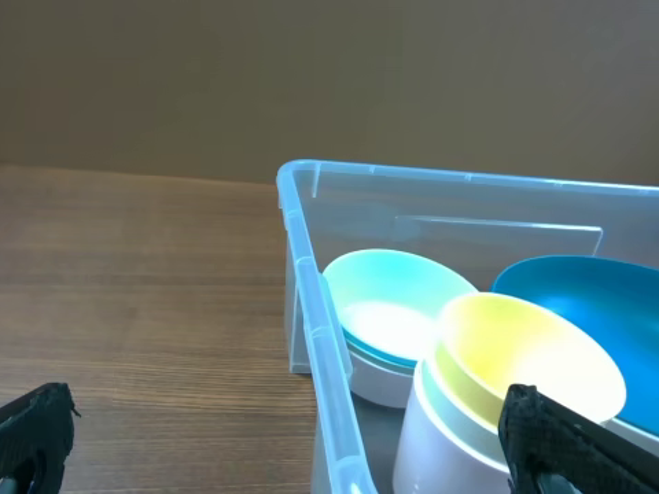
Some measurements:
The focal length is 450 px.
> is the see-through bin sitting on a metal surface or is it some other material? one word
wood
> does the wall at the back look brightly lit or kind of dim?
kind of dim
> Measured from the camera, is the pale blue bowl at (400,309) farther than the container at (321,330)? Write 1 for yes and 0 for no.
1
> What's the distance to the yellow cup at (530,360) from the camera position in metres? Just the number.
0.21
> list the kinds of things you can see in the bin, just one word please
dishes
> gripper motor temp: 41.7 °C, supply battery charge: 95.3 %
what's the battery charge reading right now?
it's at 95.3 %
